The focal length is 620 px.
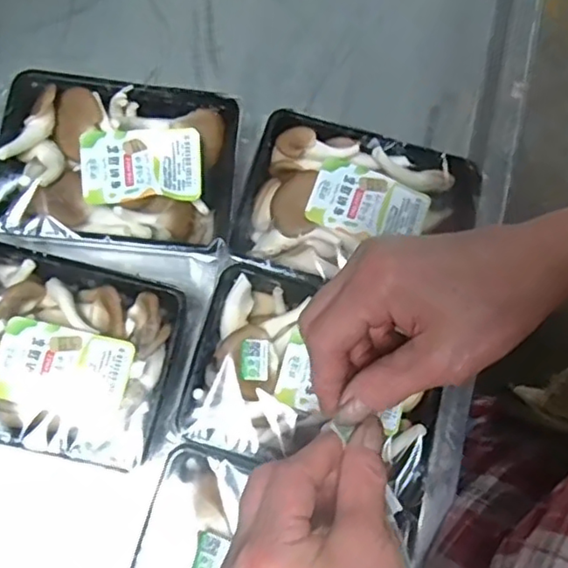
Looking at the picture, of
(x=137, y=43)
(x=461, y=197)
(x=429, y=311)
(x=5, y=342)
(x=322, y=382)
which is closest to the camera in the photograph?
(x=429, y=311)

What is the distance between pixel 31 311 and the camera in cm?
41.4

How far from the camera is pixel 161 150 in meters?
0.426

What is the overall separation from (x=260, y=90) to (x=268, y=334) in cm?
22.1

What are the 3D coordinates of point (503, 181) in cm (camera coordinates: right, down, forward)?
(16.1, -7.5, 46.0)

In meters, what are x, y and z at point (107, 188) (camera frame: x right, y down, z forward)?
(-0.120, -0.065, 0.418)

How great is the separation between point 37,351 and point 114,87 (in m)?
0.191

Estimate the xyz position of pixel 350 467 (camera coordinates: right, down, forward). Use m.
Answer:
(0.030, 0.082, 0.282)

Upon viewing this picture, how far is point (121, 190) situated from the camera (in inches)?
16.50

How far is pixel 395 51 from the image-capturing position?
0.530 meters

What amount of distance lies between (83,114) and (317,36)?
0.215 metres

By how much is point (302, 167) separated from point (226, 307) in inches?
4.59

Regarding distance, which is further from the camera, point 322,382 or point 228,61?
point 228,61

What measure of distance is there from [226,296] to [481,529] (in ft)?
0.680

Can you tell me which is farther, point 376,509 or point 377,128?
point 377,128

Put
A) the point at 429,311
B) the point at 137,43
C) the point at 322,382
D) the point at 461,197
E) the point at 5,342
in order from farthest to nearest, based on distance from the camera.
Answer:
the point at 137,43 → the point at 461,197 → the point at 5,342 → the point at 322,382 → the point at 429,311

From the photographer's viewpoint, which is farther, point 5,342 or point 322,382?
point 5,342

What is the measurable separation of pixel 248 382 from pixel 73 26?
1.105 feet

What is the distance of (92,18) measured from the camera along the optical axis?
51.4 centimetres

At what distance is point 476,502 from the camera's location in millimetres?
372

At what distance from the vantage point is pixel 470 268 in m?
0.267

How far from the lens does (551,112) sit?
1.443 m

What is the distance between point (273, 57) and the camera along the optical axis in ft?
1.713
